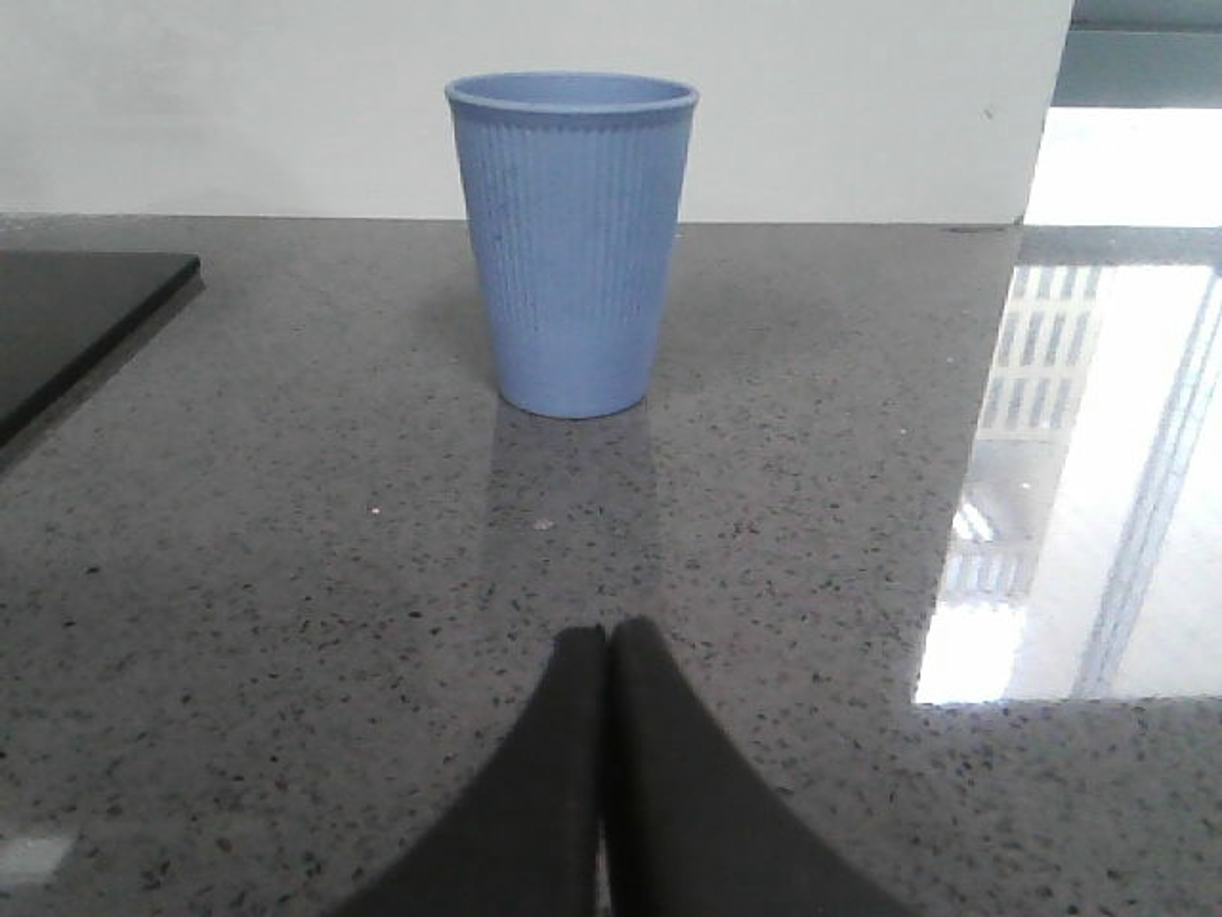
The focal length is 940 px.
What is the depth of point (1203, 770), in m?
0.198
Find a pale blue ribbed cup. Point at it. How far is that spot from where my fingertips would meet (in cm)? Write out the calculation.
Where the fingertips would meet: at (629, 694), depth ≈ 11.7 cm
Pale blue ribbed cup: at (568, 239), depth ≈ 29.1 cm
Ahead = object depth − fingertip depth = 29.1 − 11.7 = 17.4 cm
Right of the fingertips ≈ -1.4 cm
Down from the fingertips ≈ -9.3 cm
Distance = √(ahead² + right² + down²) = √(17.4² + (-1.4)² + (-9.3)²) = 19.8 cm
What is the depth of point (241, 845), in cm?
17.5
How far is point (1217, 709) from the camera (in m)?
0.215
